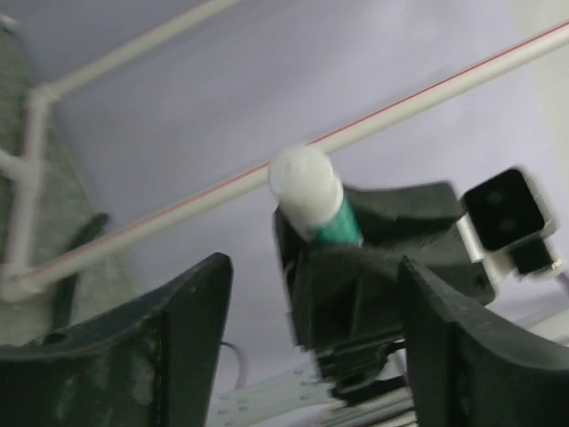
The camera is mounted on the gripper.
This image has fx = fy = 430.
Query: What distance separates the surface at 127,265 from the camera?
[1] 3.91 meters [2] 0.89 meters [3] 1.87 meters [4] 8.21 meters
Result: [2]
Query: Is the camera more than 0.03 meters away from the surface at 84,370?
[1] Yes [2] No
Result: [1]
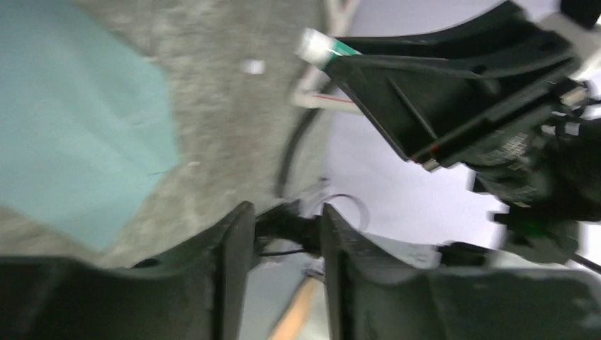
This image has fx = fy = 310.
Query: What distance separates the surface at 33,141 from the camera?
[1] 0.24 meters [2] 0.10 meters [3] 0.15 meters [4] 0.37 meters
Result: [1]
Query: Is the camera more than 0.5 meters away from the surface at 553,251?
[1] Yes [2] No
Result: [2]
